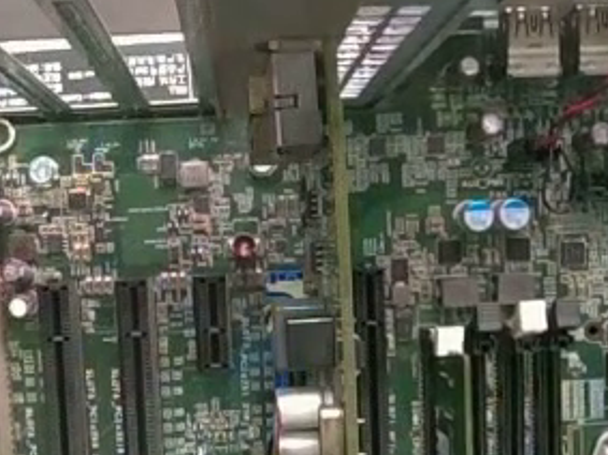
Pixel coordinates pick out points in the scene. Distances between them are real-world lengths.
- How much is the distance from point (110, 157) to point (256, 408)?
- 7.8 centimetres.
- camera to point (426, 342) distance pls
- 23.1 centimetres.
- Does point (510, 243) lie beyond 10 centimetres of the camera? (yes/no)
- Yes.
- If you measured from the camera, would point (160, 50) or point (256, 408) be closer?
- Point (160, 50).
